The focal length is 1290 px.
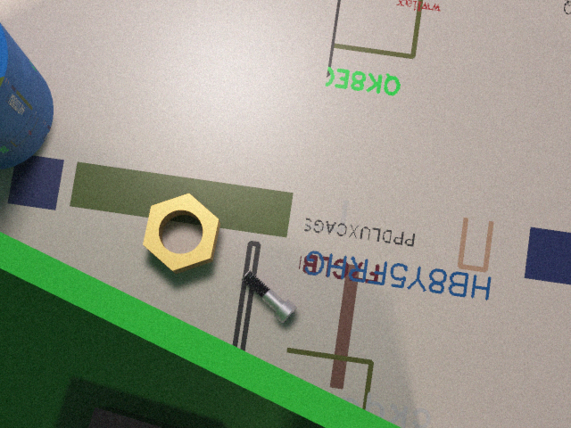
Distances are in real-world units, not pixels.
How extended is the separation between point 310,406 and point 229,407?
0.725 feet

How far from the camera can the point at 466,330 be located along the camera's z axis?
28.79 inches

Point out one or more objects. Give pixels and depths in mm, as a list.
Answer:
- bolt (270, 297): 724 mm

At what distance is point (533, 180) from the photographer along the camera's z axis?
0.743m

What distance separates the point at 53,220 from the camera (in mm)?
741

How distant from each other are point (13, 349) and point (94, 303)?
0.757 feet

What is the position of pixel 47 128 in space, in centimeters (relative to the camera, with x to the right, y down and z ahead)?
(-13.5, -4.9, 73.5)

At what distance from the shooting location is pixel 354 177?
29.27 inches

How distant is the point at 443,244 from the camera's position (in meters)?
0.738

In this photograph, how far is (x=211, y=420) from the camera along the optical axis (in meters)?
0.722

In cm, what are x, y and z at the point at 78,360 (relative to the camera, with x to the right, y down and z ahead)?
(-11.7, 8.3, 72.7)

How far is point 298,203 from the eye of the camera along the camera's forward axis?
2.433 feet

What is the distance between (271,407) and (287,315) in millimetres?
53

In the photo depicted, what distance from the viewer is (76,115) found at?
0.749 m

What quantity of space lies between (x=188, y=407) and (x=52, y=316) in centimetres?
9.3
